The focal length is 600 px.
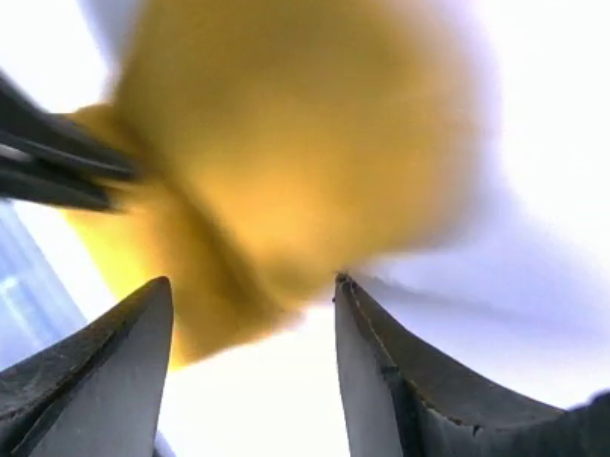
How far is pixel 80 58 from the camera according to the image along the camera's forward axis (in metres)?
0.177

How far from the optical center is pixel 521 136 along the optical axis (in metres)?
0.103

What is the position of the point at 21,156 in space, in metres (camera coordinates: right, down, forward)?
(-0.063, -0.016, 0.127)

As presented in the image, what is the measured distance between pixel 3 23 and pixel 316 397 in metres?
0.166

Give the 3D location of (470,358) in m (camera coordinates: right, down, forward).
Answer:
(0.038, 0.030, 0.140)

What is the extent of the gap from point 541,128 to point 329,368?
0.343 ft

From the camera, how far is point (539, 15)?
0.091m

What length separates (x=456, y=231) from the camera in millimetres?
123

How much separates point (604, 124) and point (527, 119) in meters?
0.012

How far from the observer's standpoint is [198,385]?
25.5 centimetres

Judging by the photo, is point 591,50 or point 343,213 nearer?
point 591,50

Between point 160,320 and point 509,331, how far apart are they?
0.076 meters

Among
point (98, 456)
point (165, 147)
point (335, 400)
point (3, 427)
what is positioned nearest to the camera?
point (3, 427)

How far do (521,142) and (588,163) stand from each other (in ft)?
0.036

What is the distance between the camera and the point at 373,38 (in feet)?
0.360

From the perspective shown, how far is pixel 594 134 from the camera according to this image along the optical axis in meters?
0.095

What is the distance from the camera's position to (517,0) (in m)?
0.092

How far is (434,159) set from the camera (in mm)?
116

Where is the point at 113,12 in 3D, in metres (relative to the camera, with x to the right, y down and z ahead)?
(-0.051, -0.058, 0.156)

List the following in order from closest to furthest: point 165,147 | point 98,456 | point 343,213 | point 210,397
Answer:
1. point 98,456
2. point 343,213
3. point 165,147
4. point 210,397

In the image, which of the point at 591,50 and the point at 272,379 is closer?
the point at 591,50

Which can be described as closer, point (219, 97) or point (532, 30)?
point (532, 30)

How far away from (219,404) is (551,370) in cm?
15.8
